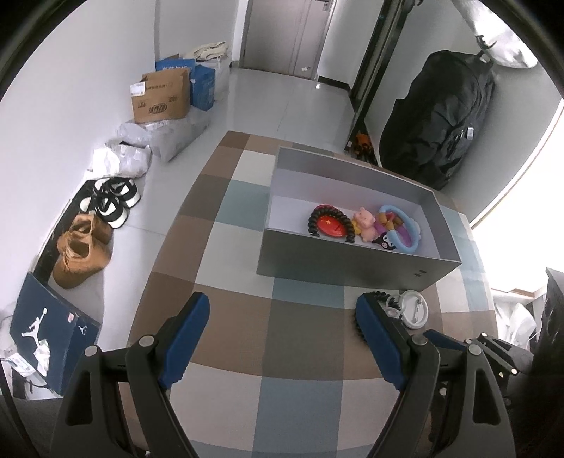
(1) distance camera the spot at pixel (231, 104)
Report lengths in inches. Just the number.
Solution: 48.4
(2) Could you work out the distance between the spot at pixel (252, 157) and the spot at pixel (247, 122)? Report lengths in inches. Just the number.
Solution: 40.7
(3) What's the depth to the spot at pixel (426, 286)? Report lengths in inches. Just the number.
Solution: 7.4
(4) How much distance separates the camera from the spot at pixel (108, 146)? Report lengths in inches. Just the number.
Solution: 24.5
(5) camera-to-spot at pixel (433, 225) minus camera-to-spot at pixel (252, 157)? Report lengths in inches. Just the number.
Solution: -2.7
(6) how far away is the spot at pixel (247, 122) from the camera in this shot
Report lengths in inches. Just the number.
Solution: 43.7
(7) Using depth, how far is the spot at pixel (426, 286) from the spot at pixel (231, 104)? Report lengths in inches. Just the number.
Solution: 59.1
